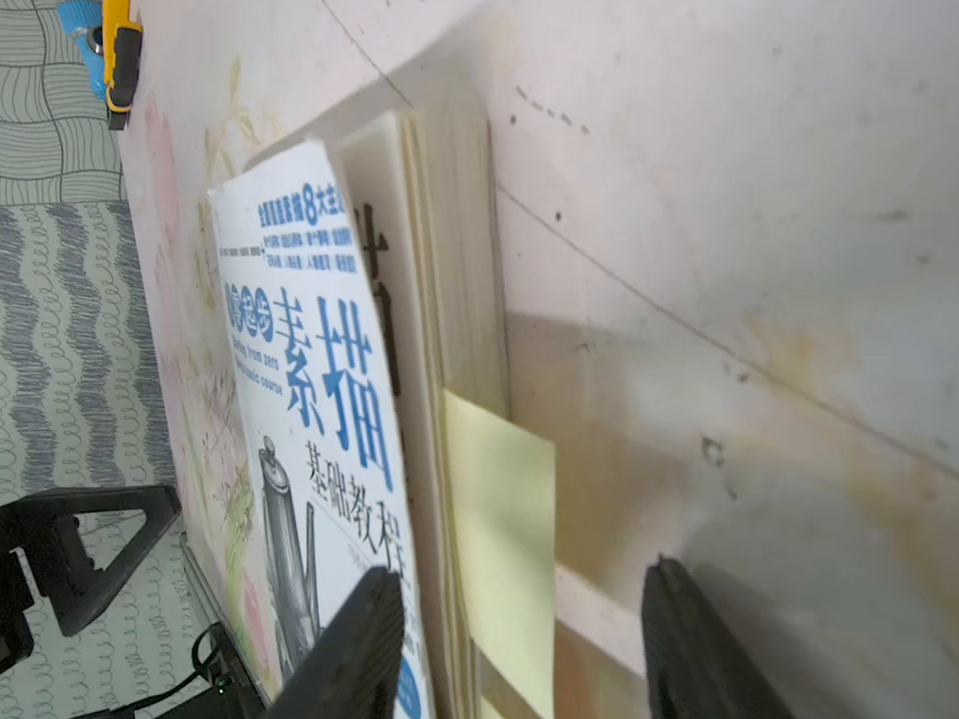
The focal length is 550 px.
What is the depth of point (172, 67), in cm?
35.5
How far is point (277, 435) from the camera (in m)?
0.204
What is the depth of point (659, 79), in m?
0.086
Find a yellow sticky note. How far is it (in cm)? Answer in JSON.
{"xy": [500, 460], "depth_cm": 10.2}
